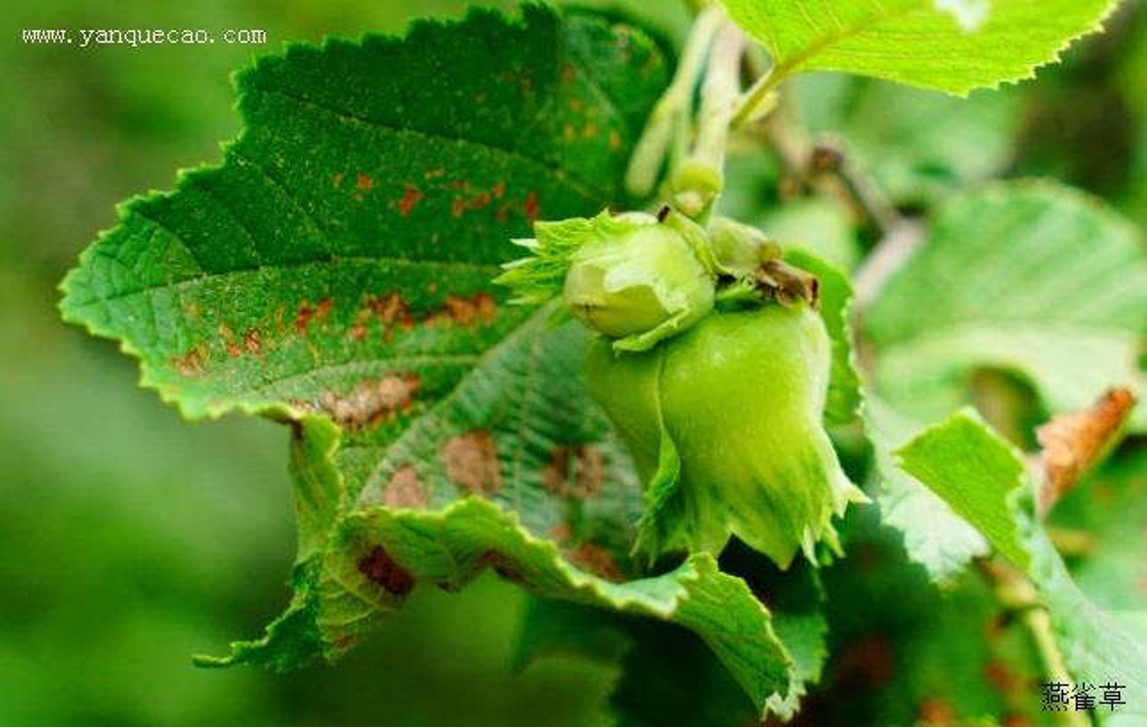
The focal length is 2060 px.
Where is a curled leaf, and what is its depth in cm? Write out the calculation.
Position in the image: (1078, 442)
Edges: (1041, 510), (1124, 389)
Span in the image = sqrt((1124 - 1041)**2 + (510 - 389)**2) = 147 px
Physical span ~ 1.9 cm
Depth = focal length * physical span / span in the image = 2060 * 1.9 / 147 = 26.6 cm
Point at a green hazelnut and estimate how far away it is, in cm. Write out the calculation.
Position in the image: (731, 432)
Edges: (681, 335), (809, 556)
Span in the image = sqrt((809 - 681)**2 + (556 - 335)**2) = 255 px
Physical span ~ 2.8 cm
Depth = focal length * physical span / span in the image = 2060 * 2.8 / 255 = 22.6 cm
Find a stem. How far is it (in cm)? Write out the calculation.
Position in the image: (711, 127)
Edges: (691, 216), (734, 25)
Span in the image = sqrt((734 - 691)**2 + (216 - 25)**2) = 196 px
Physical span ~ 2.3 cm
Depth = focal length * physical span / span in the image = 2060 * 2.3 / 196 = 24.2 cm
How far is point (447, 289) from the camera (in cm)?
25.4
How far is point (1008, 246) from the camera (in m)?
0.332
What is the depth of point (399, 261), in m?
0.247
